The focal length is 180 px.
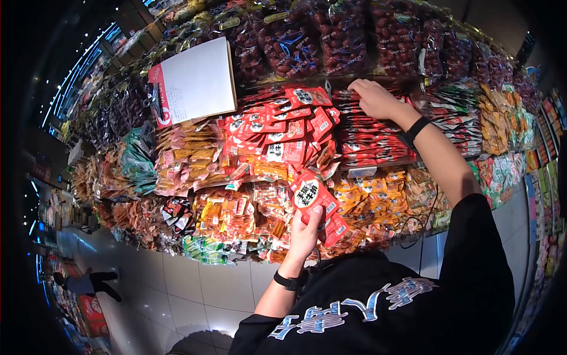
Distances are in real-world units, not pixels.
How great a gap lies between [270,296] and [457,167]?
470 mm

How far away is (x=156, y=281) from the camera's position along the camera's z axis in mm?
1527

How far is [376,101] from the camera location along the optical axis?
0.37 m

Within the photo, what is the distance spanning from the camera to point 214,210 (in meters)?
0.67

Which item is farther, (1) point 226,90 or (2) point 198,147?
(2) point 198,147

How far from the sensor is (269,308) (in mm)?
339

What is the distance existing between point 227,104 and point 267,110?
0.367ft

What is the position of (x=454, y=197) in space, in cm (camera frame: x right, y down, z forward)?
(29.3, 3.8, 23.6)

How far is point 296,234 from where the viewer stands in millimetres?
354

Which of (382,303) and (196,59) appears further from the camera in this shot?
(196,59)

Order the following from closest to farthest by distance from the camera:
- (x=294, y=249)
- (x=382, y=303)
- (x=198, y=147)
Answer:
(x=382, y=303) < (x=294, y=249) < (x=198, y=147)

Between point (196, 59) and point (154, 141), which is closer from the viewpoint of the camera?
point (196, 59)

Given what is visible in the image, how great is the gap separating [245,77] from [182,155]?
0.28 m

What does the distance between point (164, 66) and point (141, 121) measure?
245 millimetres

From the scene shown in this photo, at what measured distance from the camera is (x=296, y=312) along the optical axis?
0.882ft

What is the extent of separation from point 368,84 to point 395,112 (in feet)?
0.36

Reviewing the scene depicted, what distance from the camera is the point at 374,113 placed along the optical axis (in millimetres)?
384

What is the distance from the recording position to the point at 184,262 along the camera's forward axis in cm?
153.1

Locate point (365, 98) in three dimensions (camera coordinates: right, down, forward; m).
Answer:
(0.168, -0.187, 0.384)

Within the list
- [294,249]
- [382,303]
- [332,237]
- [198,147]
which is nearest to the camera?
[382,303]

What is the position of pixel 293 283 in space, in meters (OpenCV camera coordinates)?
(-0.003, 0.236, 0.352)

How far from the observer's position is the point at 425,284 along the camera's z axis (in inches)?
7.33

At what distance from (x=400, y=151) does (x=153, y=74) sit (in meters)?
0.79
